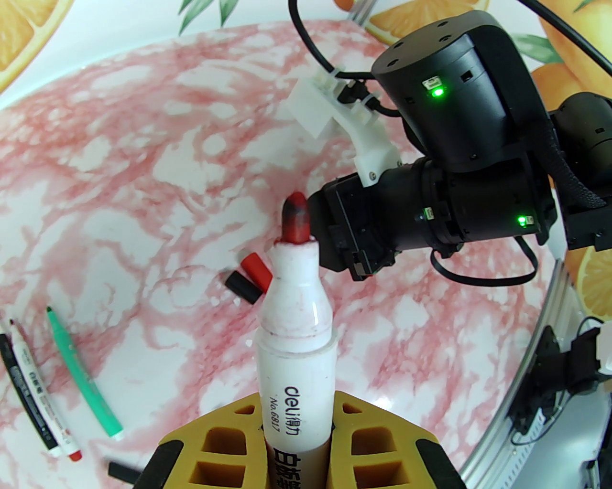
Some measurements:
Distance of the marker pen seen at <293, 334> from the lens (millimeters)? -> Approximately 52 millimeters
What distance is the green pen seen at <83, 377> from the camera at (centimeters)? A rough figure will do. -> Approximately 19 centimeters
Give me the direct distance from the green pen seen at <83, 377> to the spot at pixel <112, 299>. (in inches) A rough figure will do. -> Approximately 3 inches
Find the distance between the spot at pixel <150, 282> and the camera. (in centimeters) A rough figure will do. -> Approximately 25 centimeters
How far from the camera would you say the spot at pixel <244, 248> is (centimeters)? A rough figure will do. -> Approximately 29 centimeters
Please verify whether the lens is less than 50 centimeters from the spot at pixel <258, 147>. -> Yes
